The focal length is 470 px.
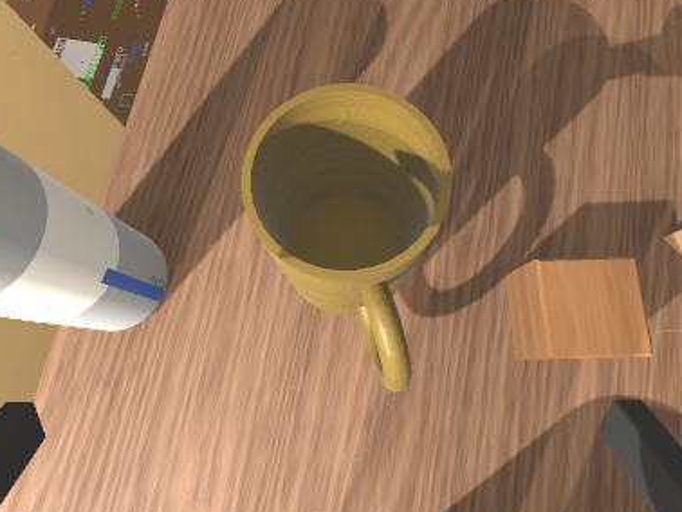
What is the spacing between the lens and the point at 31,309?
6.28 inches

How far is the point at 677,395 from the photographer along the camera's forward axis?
0.230m

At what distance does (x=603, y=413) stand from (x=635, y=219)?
0.100m

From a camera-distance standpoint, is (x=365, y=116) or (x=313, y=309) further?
(x=313, y=309)

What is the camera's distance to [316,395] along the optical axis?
23.3 centimetres

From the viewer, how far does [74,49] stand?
0.999 metres

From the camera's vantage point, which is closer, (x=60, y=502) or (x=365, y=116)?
(x=365, y=116)

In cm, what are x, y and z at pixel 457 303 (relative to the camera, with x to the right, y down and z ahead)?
(5.8, 2.4, 24.2)

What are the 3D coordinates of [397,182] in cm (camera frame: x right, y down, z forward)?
(2.4, -3.2, 20.6)

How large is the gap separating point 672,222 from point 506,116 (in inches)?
3.96

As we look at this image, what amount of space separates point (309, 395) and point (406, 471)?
0.057 metres

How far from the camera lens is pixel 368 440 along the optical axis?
228mm

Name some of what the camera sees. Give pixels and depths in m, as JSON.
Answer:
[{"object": "block", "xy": [578, 309], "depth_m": 0.199}, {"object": "mug", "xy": [349, 204], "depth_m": 0.250}]

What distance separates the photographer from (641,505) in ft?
0.723

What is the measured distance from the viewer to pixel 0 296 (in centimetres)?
14.1

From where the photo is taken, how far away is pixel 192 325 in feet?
0.790

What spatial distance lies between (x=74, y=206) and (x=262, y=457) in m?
0.142
